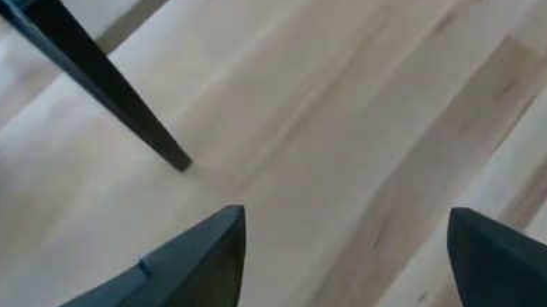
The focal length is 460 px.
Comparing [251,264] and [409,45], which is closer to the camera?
[251,264]

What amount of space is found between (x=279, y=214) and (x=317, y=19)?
0.480 ft

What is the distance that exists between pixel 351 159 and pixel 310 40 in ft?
0.31

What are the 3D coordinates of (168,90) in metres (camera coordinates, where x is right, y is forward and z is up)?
(-0.072, 0.325, 0.044)

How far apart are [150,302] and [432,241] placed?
9.73 inches

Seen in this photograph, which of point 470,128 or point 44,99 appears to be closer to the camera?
point 470,128

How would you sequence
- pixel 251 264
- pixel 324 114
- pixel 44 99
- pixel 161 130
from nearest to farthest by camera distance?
pixel 161 130, pixel 251 264, pixel 324 114, pixel 44 99

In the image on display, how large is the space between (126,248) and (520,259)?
0.860ft

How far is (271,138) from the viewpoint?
30.9cm

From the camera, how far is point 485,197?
0.28 meters

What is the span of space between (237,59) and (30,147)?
0.497 feet

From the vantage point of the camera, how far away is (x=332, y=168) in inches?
11.76

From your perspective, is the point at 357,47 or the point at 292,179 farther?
the point at 357,47

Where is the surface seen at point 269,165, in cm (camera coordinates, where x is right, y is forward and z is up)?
(-0.2, 30.3, -0.8)

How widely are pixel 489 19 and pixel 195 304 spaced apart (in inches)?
12.83

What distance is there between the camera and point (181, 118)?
31.9cm

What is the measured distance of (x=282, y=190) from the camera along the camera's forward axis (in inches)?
11.70

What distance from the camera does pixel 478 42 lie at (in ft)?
1.04

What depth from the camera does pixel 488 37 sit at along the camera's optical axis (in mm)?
317

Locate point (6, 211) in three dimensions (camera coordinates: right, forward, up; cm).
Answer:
(-17.1, 31.0, -3.8)

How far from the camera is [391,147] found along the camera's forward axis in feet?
0.98

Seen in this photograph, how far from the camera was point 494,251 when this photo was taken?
0.267ft

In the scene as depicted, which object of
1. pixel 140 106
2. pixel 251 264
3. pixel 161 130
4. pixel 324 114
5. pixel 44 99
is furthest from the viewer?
pixel 44 99
